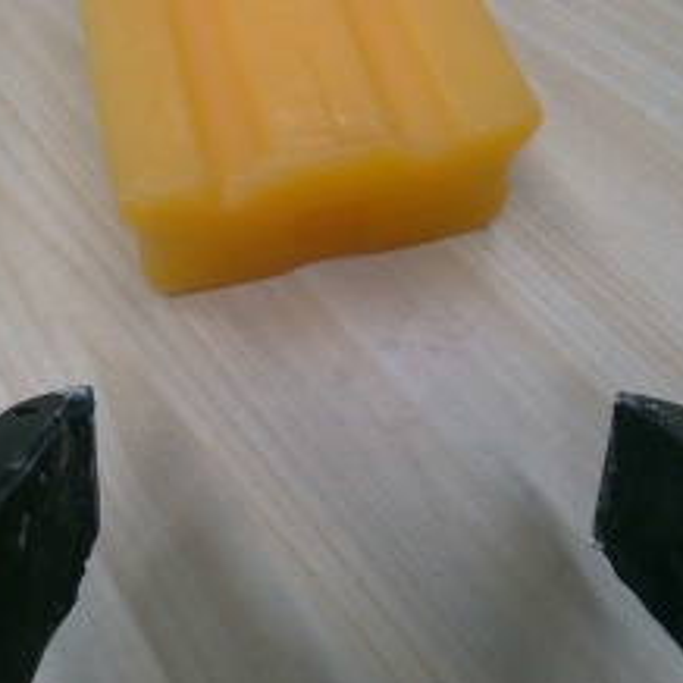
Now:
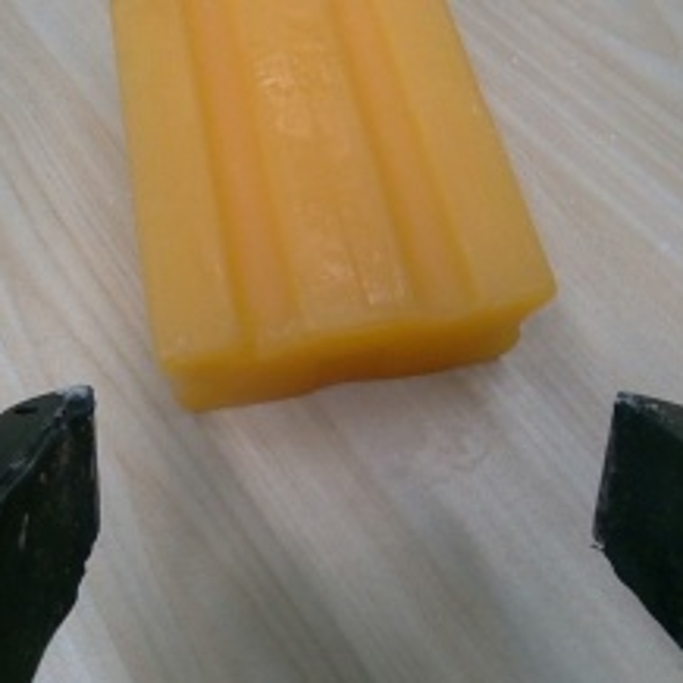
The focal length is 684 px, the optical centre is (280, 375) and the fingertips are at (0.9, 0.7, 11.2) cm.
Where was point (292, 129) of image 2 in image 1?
out of view
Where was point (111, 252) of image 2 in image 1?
[75, 151]
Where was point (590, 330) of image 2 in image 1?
[583, 195]
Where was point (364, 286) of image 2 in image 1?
[335, 116]
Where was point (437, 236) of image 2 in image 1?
[405, 57]
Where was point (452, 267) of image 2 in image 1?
[426, 95]
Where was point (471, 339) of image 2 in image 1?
[456, 191]
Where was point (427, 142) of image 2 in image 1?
out of view
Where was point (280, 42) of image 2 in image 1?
out of view
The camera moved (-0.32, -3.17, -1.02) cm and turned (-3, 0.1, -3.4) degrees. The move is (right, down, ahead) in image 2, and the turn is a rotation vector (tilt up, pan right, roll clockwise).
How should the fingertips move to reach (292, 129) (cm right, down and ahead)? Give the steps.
In image 1: out of view, so can't triangulate
Depth ~ 13.3 cm
Right of the camera = (x - centre x) * depth / focal length = (292 - 280) * 13.3 / 684 = 0.2 cm
Down from the camera = (y - centre y) * depth / focal length = (129 - 375) * 13.3 / 684 = -4.8 cm
From the fingertips = (right, down, depth) - fingertips = (0.2, -4.8, 13.3) - (0.9, 0.7, 11.2) = (-0.7, -5.5, 2.1) cm
Between the fingers? no
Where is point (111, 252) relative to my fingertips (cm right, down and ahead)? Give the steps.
In image 1: (75, 151)
Lens distortion: small
Without the rotation = (75, 151) rotated by (3, -0.1, 3.4) degrees = (85, 98)
Parallax in y = 98 - 252 = -154 px
Pixels from centre = 98 - 375 = -277 px
Depth = (focal length * move down - pixels from centre * move ahead) / parallax = (684 * (-3.17) - (-277) * (-1.02)) / (-154) = (-2168.28 - 282.54) / (-154) = -2450.82 / (-154) = 15.9 cm
Right of the camera = (x - centre x) * depth / focal length = (111 - 280) * 15.9 / 684 = -3.9 cm
Down from the camera = (y - centre y) * depth / focal length = (252 - 375) * 15.9 / 684 = -2.9 cm
From the fingertips = (right, down, depth) - fingertips = (-3.9, -2.9, 15.9) - (0.9, 0.7, 11.2) = (-4.8, -3.6, 4.7) cm
Between the fingers? no
